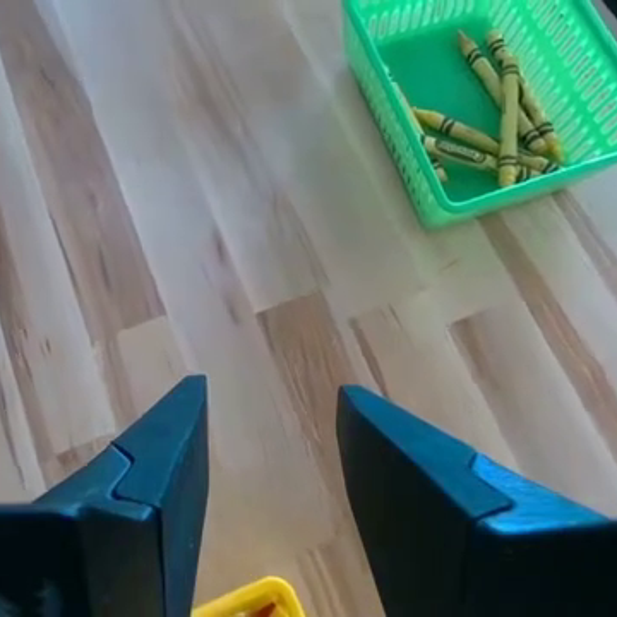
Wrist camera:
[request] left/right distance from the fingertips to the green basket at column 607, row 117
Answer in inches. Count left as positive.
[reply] -6.9
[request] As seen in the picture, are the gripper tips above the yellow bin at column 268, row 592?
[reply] yes
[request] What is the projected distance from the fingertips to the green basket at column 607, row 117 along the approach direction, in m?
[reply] 0.197
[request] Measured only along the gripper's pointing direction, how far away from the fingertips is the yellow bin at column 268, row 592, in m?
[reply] 0.063
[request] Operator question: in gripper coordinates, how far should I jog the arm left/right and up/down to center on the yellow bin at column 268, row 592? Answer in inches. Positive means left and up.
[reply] (-0.1, -4.7)
